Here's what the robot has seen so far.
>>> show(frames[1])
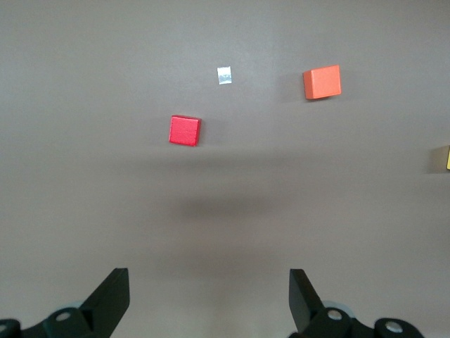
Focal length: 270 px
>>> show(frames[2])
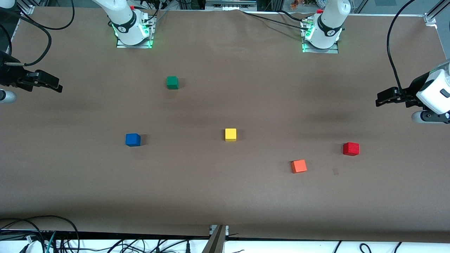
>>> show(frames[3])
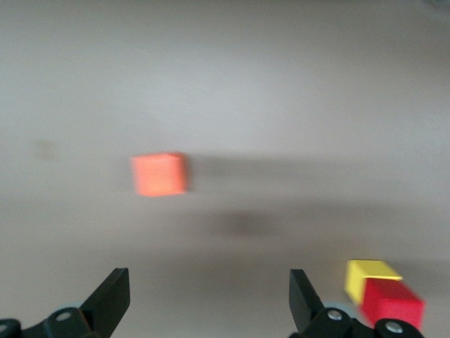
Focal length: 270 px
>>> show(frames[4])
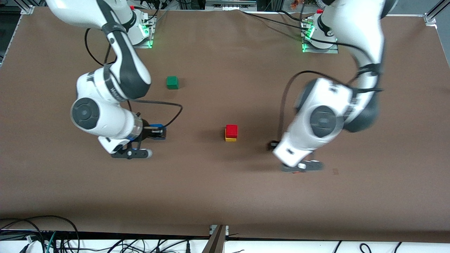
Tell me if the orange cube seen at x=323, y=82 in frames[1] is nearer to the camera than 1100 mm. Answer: Yes.
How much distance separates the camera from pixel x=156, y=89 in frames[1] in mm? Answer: 506
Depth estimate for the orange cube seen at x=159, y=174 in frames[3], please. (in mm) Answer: 346
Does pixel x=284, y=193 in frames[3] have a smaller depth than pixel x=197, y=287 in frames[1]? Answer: Yes.
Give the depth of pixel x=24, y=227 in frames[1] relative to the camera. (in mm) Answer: 571
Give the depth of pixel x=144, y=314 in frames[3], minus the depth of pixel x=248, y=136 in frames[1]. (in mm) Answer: -103
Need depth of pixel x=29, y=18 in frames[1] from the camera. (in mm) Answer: 474
